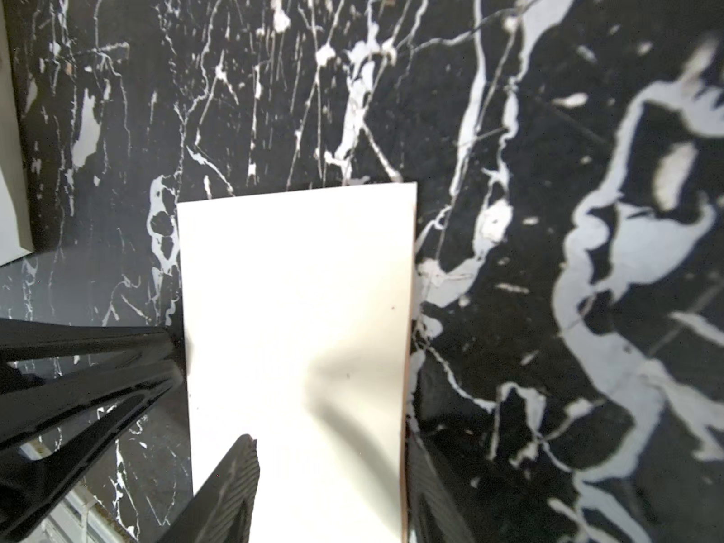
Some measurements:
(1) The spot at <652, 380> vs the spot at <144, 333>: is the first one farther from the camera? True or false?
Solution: false
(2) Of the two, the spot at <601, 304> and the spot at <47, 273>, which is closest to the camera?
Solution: the spot at <601, 304>
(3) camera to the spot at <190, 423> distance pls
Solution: 13.8 cm
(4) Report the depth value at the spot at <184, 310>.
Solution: 13.3 cm
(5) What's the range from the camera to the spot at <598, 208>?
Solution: 7.7 cm
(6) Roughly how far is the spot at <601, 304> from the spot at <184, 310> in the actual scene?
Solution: 15.0 cm
